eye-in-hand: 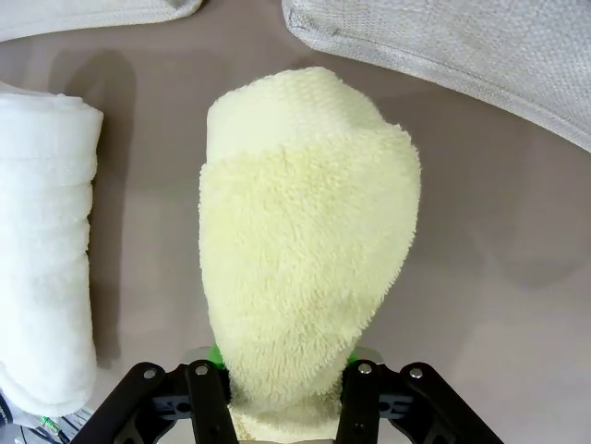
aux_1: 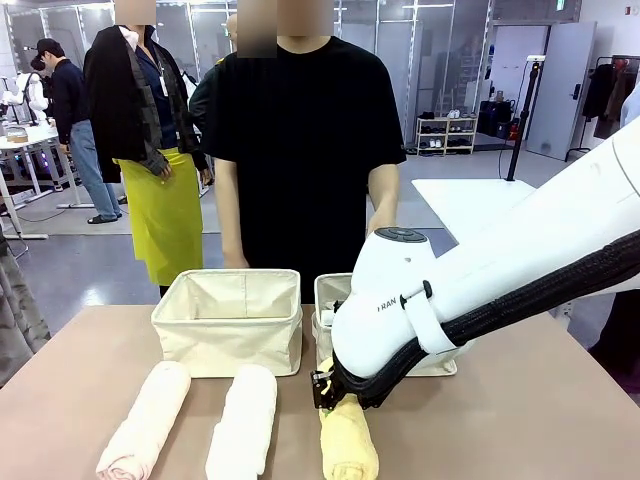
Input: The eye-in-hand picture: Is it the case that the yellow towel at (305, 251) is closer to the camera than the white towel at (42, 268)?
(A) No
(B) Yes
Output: (B)
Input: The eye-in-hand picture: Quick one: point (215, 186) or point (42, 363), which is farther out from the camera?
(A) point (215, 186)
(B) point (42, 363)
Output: (B)
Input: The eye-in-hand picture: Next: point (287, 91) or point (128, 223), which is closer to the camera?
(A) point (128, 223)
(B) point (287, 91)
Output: (B)
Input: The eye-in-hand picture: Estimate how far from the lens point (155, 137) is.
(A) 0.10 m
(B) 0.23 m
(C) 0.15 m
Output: (C)
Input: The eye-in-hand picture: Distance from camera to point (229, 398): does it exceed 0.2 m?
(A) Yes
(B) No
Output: (B)
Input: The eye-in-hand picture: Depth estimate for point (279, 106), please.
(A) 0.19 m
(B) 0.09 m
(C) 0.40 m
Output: (B)
